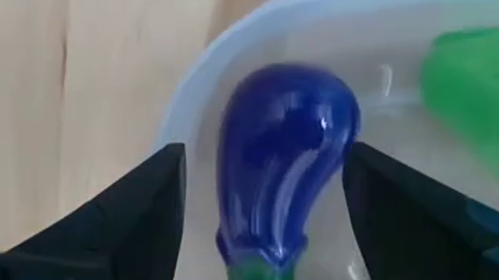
Prompt: How far forward is the purple eggplant located at (282,160), measured from the fingertips along where the gripper points? In millimeters, please. Reply in plain English.
Response: Estimated 10 mm.

